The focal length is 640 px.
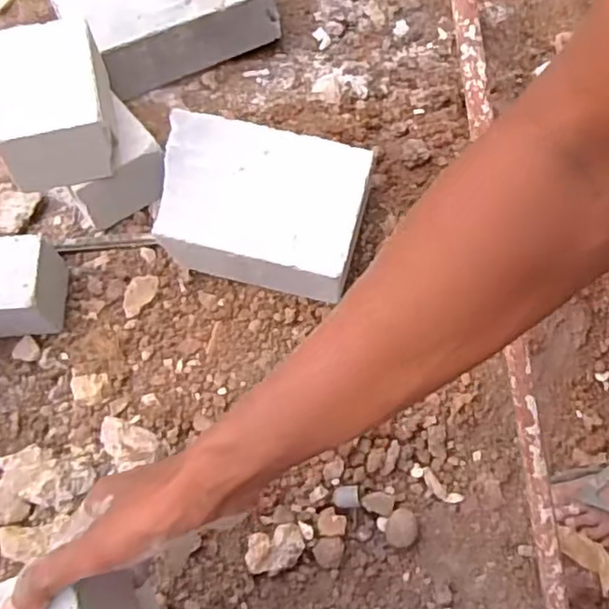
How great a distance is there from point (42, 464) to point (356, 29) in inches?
33.71

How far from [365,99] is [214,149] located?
0.314 metres

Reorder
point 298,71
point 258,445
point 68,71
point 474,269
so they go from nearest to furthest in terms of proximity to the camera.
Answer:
point 474,269
point 258,445
point 68,71
point 298,71

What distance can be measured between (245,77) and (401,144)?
0.293 meters

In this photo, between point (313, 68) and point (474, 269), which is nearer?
point (474, 269)

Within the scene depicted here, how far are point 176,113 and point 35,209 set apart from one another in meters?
0.250

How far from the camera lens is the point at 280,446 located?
1.140ft

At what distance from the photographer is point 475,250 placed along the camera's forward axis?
28.0cm

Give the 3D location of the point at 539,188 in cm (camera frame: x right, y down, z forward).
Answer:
(9.9, -4.9, 26.0)

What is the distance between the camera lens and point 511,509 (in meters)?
0.881

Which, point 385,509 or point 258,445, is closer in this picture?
point 258,445

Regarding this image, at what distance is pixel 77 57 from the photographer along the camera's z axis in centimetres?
80.6

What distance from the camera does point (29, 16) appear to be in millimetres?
1141

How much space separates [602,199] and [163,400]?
66.4 cm

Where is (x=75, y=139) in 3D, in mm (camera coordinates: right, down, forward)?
(-265, -193, 759)

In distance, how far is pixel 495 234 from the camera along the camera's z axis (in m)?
0.275

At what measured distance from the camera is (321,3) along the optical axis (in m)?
1.143

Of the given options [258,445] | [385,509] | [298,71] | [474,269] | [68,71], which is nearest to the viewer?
[474,269]

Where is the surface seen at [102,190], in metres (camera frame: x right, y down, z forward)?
(-0.264, -0.151, 0.860)

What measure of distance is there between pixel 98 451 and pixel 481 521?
0.513 meters

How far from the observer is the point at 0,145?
0.749 metres

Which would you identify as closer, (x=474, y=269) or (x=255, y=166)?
(x=474, y=269)

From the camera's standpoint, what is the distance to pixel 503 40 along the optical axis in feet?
4.358
